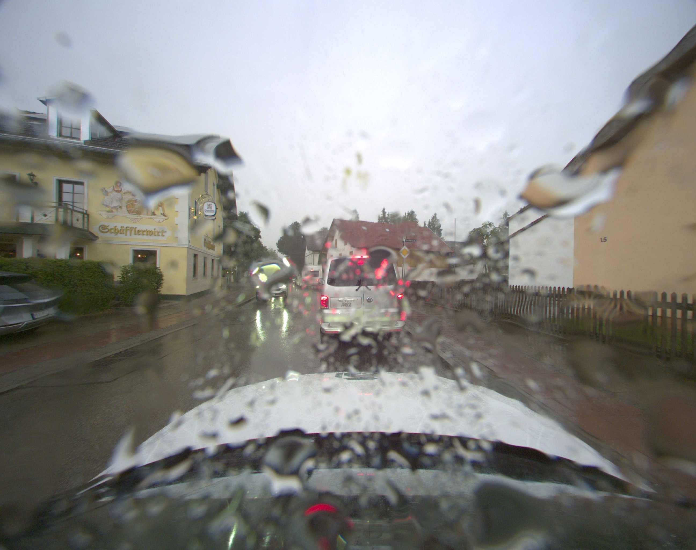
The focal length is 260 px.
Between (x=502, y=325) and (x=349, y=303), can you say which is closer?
(x=349, y=303)

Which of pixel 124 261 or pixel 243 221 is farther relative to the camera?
pixel 243 221

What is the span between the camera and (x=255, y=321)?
8842mm

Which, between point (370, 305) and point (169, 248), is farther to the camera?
point (169, 248)

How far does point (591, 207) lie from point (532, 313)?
411cm

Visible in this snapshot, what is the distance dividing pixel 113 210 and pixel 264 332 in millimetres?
11195

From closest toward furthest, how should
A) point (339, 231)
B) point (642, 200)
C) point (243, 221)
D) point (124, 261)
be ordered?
point (642, 200), point (124, 261), point (243, 221), point (339, 231)

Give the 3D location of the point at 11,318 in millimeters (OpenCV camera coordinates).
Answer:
(-7220, 938, 5504)

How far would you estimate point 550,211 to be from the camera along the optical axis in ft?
71.5

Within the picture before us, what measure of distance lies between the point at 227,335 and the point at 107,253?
10084 mm

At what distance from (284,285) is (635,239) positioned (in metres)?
15.5

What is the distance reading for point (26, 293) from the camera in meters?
5.82

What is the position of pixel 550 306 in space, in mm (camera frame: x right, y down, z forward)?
(4256, 691, 5618)

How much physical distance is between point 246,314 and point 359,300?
648 centimetres

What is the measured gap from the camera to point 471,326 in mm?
6857

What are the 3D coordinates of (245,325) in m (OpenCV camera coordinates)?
(-3.25, 1.56, 7.86)

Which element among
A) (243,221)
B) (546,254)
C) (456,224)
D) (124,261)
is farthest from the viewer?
(243,221)

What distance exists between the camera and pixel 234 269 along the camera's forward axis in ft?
145

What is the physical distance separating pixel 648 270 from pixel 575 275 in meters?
1.63

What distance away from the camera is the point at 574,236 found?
7.83 meters

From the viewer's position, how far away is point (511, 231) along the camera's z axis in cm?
2426

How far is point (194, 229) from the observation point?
14497mm

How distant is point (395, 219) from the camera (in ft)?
50.0
